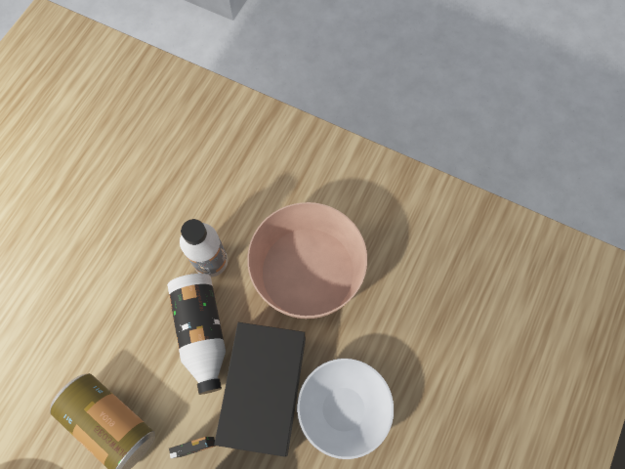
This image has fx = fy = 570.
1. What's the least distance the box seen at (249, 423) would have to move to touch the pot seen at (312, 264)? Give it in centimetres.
1.7
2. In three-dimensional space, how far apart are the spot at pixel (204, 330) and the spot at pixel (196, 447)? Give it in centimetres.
14.2
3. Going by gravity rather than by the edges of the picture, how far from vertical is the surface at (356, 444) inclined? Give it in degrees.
35
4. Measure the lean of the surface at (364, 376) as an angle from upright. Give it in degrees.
32
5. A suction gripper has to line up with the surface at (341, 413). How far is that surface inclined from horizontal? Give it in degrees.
0
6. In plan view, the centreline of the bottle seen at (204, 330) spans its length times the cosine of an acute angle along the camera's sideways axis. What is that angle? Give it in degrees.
76
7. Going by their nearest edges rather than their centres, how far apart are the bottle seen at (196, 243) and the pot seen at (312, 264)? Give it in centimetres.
3.8
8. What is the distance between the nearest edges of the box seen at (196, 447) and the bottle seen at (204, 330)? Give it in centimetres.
5.4
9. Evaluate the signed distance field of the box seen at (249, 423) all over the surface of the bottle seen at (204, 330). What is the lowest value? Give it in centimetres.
0.9
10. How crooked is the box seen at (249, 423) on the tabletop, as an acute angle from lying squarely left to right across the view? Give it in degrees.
82
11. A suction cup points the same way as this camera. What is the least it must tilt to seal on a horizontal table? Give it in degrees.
19
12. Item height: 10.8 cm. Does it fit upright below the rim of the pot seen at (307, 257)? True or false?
false
